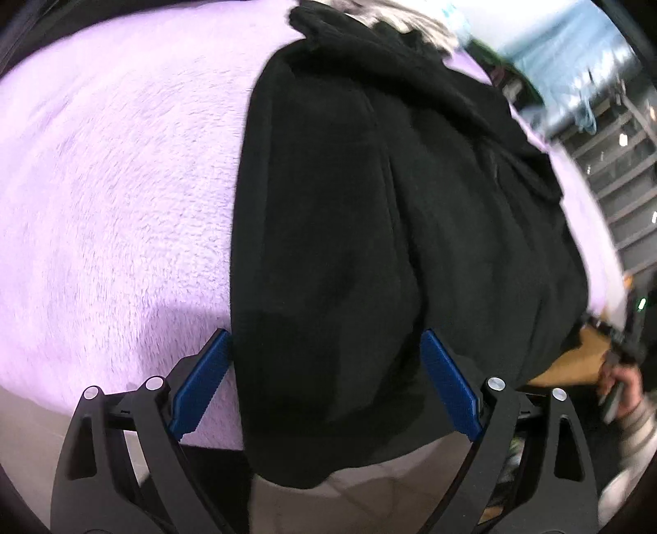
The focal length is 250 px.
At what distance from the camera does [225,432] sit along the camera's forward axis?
89 millimetres

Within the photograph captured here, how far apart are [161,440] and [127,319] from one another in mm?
64

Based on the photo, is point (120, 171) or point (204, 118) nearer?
point (120, 171)

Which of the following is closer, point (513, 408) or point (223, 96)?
point (513, 408)

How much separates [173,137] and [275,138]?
61 millimetres

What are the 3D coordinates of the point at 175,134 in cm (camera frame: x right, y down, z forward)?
(-8.7, -7.8, 11.5)

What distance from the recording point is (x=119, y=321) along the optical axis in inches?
3.19

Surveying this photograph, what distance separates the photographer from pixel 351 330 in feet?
0.361

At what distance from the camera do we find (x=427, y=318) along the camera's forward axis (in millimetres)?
127

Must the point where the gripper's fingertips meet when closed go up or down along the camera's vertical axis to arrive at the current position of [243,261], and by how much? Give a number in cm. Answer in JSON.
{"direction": "up", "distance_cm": 3.7}

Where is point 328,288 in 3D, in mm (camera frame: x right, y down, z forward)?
(2, 9, 112)

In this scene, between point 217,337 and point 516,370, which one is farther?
point 516,370

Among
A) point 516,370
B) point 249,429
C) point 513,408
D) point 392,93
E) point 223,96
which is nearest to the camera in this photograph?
point 513,408

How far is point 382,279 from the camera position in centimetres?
12.0

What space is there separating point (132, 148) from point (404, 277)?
16.9cm

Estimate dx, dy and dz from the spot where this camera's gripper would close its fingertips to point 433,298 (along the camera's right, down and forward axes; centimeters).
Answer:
(6.1, -1.8, 0.2)

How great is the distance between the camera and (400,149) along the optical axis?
162mm

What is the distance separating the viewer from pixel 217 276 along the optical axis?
0.106 meters

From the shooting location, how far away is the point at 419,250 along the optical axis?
13.7 centimetres

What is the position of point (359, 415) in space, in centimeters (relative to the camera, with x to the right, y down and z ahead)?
(1.7, 7.1, 10.7)

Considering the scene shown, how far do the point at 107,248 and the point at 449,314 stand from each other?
0.603 feet

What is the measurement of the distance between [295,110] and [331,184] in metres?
0.059

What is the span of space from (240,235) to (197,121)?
0.286ft

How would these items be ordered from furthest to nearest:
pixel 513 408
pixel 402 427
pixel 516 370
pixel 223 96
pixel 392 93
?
pixel 392 93, pixel 516 370, pixel 223 96, pixel 402 427, pixel 513 408

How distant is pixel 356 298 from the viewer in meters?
0.114

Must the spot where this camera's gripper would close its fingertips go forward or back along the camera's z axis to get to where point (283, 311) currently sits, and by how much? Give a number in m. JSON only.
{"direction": "back", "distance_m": 0.026}

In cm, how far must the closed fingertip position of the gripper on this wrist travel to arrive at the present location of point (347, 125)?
13.1
